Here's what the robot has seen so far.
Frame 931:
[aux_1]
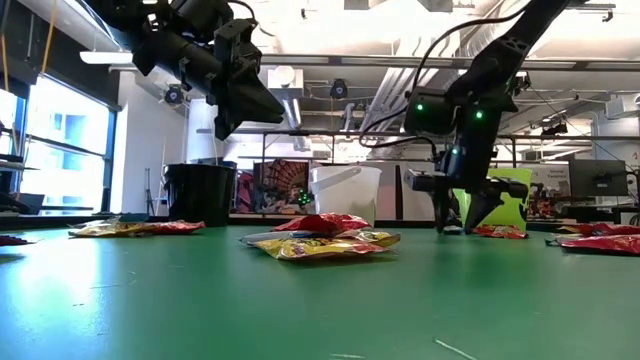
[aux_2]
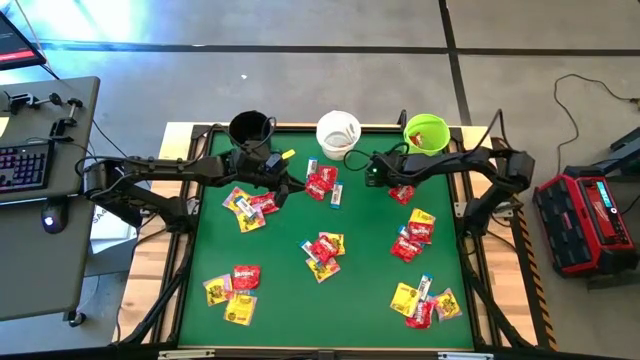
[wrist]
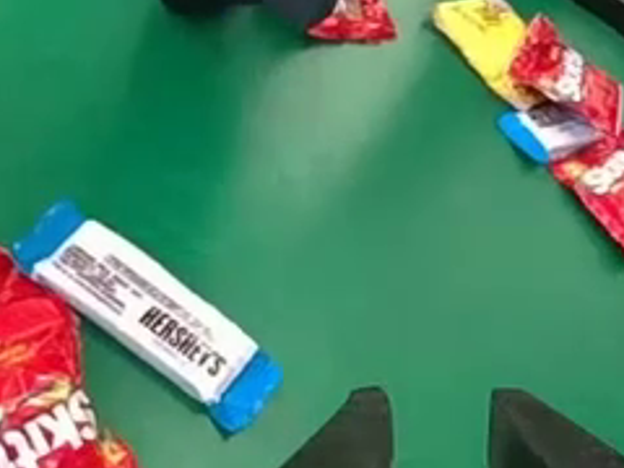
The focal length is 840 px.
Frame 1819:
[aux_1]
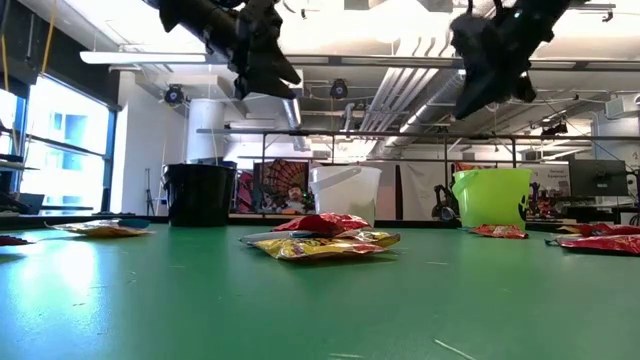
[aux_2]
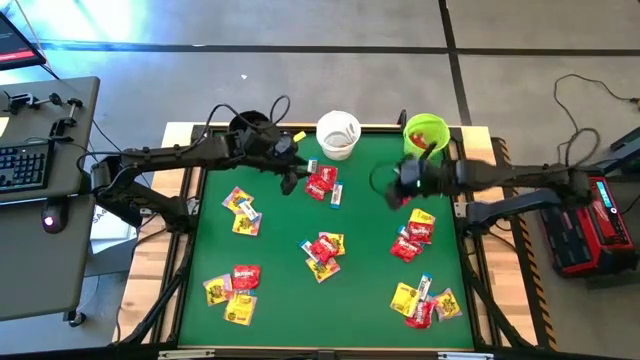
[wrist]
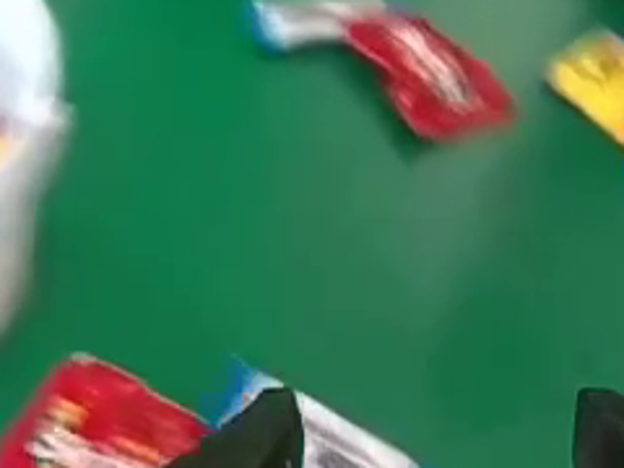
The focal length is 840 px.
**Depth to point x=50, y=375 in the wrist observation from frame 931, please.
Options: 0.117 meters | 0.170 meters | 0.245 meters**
0.245 meters

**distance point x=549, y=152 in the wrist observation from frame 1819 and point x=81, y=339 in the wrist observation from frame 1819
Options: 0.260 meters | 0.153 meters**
0.260 meters

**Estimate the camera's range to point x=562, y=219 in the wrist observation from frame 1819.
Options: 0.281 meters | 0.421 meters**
0.421 meters

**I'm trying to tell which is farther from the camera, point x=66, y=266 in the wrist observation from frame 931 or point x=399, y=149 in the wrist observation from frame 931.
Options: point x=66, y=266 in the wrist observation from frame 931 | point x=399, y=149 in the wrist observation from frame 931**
point x=399, y=149 in the wrist observation from frame 931

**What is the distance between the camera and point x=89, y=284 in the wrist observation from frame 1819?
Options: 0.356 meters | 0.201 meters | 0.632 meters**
0.356 meters

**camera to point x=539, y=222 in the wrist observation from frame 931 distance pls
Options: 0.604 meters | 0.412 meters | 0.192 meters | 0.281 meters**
0.412 meters

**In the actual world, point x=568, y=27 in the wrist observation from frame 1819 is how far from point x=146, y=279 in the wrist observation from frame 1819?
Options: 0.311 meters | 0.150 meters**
0.311 meters

